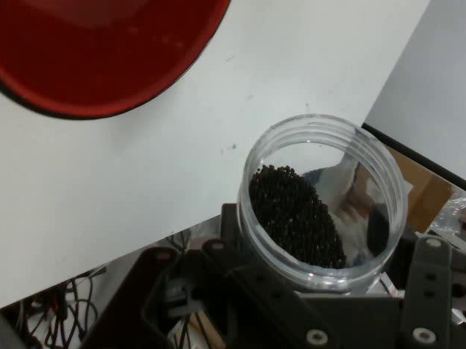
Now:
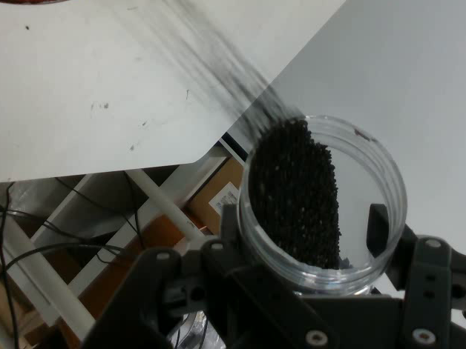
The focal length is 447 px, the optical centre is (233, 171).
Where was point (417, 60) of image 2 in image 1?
out of view
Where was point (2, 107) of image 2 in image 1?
[149, 179]
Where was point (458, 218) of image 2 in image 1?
out of view
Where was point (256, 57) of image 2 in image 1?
[369, 45]
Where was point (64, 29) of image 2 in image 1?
[177, 100]
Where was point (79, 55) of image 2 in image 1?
[196, 115]
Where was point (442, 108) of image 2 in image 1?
out of view
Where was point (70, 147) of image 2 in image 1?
[213, 191]
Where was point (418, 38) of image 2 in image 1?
out of view
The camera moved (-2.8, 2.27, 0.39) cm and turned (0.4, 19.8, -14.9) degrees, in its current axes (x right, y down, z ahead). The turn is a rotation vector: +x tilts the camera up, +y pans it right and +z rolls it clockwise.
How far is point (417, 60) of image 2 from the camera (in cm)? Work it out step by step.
In image 1: out of view, so can't triangulate
Depth ≈ 101.5 cm
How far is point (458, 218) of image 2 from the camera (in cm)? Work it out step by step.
In image 1: out of view, so can't triangulate
Depth ≈ 105.9 cm
